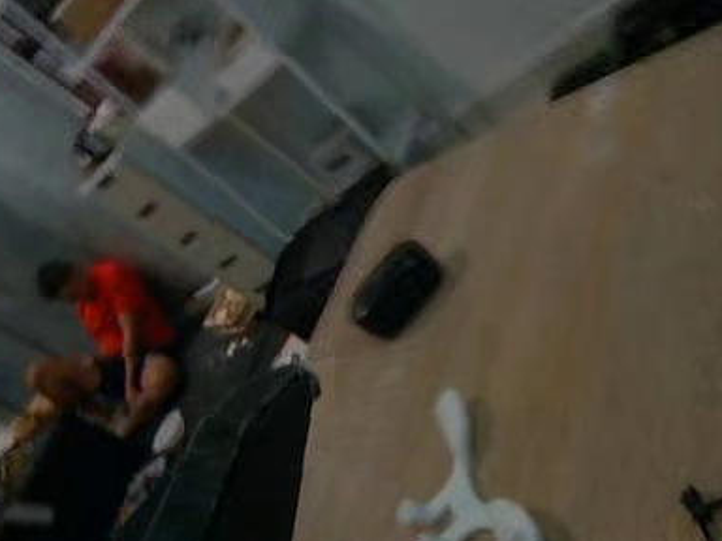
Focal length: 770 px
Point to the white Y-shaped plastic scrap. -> 465,513
